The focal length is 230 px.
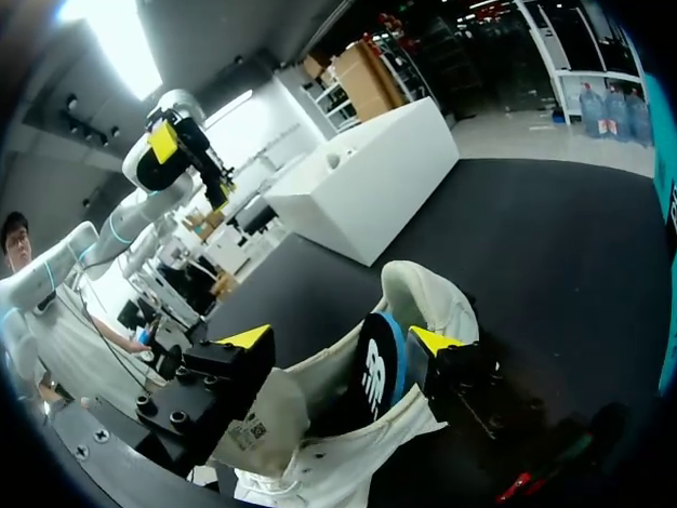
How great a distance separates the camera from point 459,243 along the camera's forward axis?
258 millimetres

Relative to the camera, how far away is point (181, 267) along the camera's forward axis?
3512mm

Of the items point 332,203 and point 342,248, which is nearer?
point 332,203

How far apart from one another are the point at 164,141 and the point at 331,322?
28.8 cm

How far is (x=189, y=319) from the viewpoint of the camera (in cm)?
169.9

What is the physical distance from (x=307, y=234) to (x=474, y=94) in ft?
13.358

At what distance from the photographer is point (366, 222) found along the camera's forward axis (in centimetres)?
31.3

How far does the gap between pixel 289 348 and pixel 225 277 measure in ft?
9.280

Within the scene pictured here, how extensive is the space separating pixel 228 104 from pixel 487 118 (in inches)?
178.39

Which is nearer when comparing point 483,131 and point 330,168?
point 330,168

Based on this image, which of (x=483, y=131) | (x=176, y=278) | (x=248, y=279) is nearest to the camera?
(x=248, y=279)

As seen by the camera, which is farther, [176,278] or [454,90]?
[176,278]

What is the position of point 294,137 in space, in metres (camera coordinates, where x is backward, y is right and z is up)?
(-4.183, -0.901, 2.358)

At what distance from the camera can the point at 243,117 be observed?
3.690 metres

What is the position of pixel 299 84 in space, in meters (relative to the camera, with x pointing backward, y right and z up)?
(-3.922, -0.876, 3.651)

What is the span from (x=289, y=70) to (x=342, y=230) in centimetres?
534.7

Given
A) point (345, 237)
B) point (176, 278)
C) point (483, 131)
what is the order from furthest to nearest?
point (176, 278) → point (483, 131) → point (345, 237)

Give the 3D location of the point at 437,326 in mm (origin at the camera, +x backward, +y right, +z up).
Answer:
(-108, 52, -39)

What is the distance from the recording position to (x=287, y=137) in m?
4.110

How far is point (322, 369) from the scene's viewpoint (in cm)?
14.3

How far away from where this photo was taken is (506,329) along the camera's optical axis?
15.3 centimetres

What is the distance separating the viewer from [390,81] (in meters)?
2.404

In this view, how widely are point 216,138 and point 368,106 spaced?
2.898m
